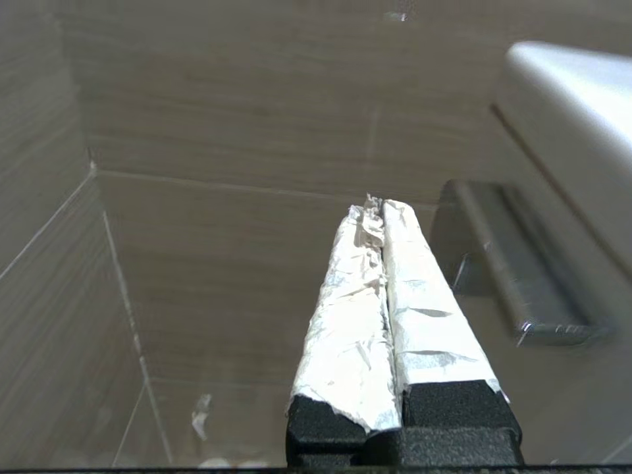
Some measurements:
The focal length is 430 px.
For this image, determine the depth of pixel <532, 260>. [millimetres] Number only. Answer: 158
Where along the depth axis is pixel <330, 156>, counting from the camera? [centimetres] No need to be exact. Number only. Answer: 37
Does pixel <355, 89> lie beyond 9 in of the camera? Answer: Yes.
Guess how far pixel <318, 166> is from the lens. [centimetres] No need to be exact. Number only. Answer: 38
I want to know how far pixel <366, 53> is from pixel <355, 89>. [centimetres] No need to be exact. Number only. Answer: 3
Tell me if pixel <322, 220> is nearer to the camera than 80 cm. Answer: Yes.
